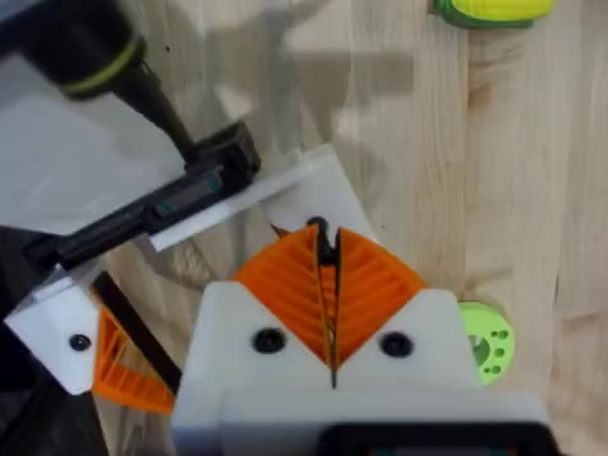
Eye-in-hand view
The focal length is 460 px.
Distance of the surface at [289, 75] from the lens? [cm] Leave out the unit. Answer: 35.9
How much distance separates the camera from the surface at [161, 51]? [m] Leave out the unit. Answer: 0.349
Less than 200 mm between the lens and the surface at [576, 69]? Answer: Nope
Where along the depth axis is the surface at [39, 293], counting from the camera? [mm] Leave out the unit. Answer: 218
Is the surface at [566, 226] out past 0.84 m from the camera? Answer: Nope
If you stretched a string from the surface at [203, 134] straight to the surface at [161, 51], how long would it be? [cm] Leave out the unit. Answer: 6.8
